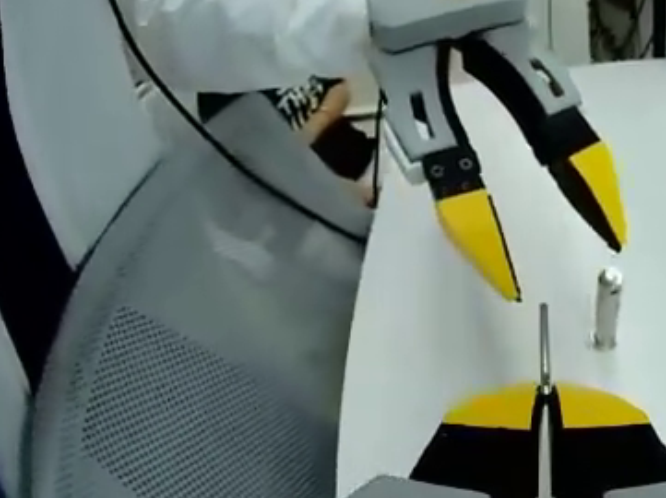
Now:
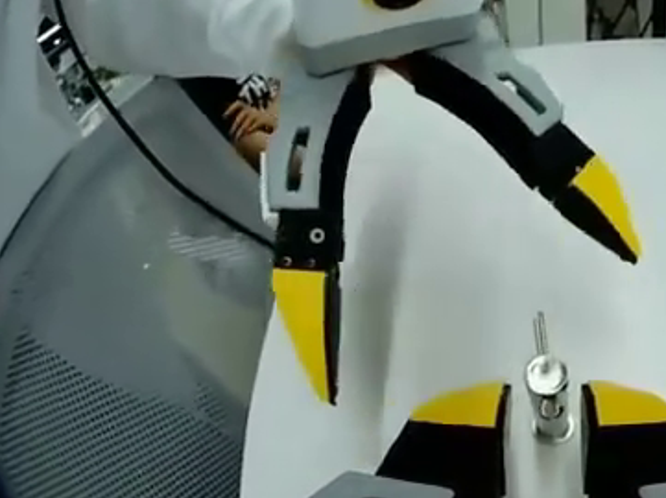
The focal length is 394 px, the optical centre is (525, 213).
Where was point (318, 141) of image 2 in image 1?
moved
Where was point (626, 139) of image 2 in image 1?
[634, 146]
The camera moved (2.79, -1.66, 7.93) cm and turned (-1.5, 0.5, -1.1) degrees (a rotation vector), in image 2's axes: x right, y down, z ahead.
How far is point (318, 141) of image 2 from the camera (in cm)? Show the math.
Match in image 1: it moved, so can't triangulate
Estimated depth ≈ 13.1 cm
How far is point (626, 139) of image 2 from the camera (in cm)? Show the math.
Match in image 1: (634, 146)
Lens distortion: small
Without the rotation = (634, 146) rotated by (1.5, -0.5, 1.1) degrees = (632, 138)
Shift in x = 632 - 626 = 6 px, too small to triangulate
Estimated depth ≈ 30.8 cm
